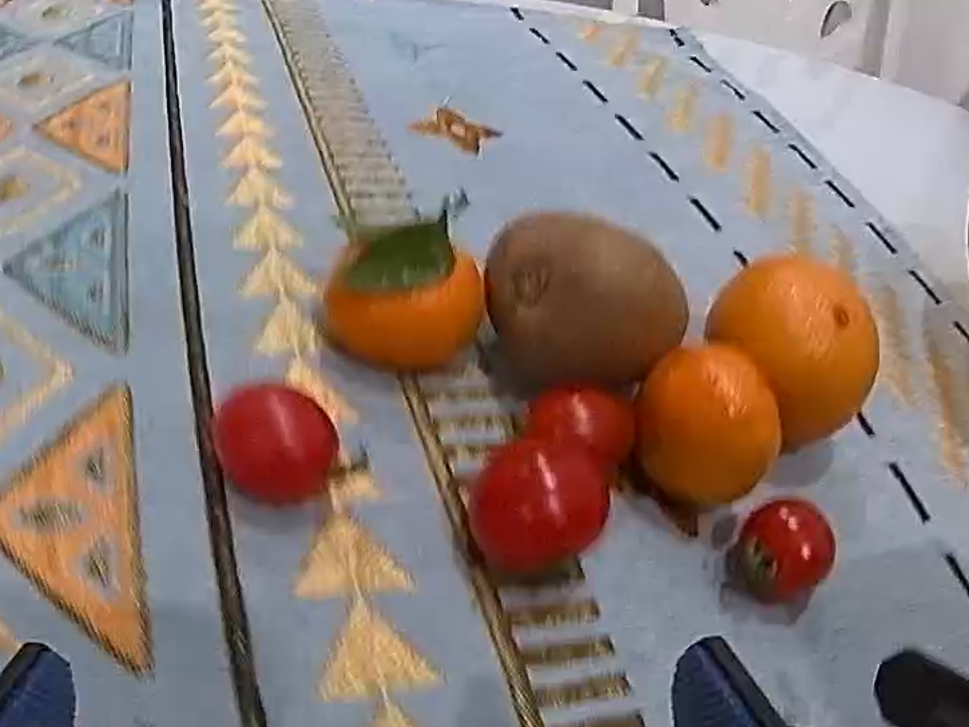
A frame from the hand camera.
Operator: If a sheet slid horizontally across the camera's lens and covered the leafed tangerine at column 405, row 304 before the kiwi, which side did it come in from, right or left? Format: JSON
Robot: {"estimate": "left"}
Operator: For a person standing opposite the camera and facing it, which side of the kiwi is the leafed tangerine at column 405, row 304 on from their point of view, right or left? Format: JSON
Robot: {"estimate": "right"}
